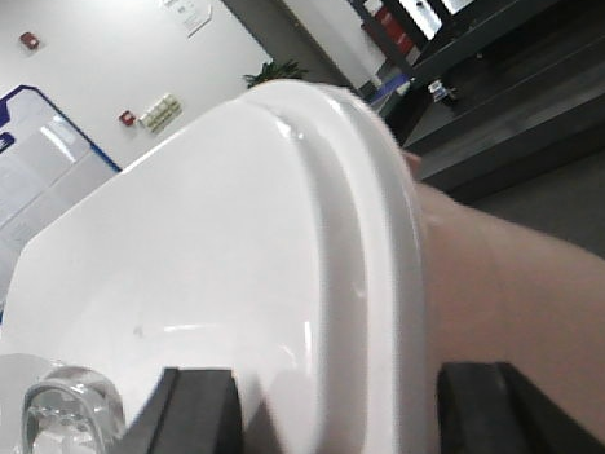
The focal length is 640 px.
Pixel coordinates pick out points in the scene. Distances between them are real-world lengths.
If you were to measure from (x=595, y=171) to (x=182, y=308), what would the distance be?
33.12 inches

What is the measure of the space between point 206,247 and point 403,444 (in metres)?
0.090

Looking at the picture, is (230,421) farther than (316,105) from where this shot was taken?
No

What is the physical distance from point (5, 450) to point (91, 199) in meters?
0.096

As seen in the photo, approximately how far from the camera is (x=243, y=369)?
148 mm

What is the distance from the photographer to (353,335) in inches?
4.58

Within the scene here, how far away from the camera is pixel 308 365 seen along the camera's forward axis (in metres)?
0.114

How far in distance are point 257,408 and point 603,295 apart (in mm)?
135

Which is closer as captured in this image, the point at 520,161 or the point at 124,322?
the point at 124,322

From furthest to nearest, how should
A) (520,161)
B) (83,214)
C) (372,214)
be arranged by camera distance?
(520,161) → (83,214) → (372,214)

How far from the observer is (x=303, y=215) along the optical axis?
0.143m

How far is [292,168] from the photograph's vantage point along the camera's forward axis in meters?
0.153

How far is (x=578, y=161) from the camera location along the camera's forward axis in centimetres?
93.6

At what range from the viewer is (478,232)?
16.4 centimetres

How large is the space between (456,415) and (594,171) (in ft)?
2.913

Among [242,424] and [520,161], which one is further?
[520,161]

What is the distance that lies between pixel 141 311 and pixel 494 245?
0.367 feet

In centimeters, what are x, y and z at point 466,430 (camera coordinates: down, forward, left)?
(3.0, 9.4, -2.4)

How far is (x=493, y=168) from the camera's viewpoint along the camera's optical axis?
1014 mm

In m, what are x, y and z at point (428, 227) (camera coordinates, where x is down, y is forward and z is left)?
(0.000, 0.141, -0.028)

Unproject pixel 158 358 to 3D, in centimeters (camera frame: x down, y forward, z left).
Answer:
(3.8, 18.7, 4.2)

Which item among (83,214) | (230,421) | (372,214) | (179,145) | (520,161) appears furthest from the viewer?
(520,161)

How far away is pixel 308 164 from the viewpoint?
5.89 inches
